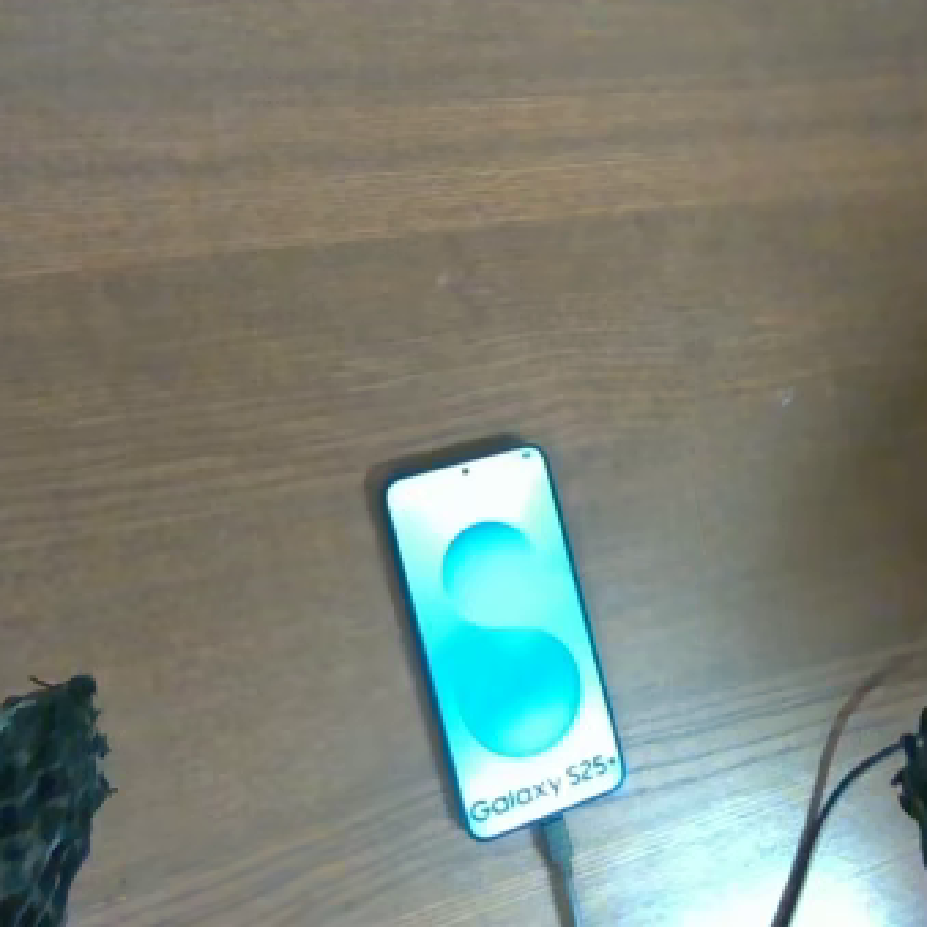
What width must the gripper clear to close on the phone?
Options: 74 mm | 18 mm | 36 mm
74 mm
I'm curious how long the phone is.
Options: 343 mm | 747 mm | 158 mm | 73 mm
158 mm
